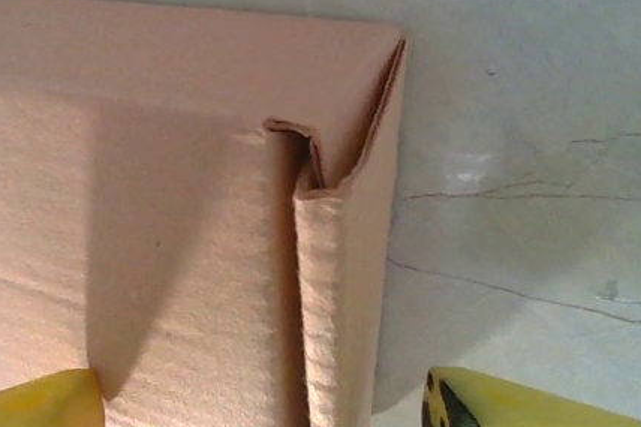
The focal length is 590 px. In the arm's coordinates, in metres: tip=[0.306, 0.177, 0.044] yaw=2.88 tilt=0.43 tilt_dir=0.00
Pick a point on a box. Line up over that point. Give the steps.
Box: pixel (36, 186)
Where the gripper would land: (263, 399)
Offset right in the image ≈ -0.030 m
Offset up in the image ≈ 0.036 m
Image right, in the arm's axes = (cos(yaw), sin(yaw)) = (cos(2.88), sin(2.88)) = (-0.966, 0.259)
Image up, in the arm's axes = (-sin(yaw), cos(yaw)) = (-0.259, -0.966)
Move = offset right * image right + offset up * image up = -0.030 * (-0.966, 0.259) + 0.036 * (-0.259, -0.966) = (0.020, -0.043) m
Goal = tip + move = (0.306, 0.177) + (0.020, -0.043) = (0.326, 0.134) m
Length of the move = sqrt(0.020^2 + (-0.043)^2) = 0.047 m
Lined up before the move (within 0.02 m)? 0.047 >= 0.02, so no
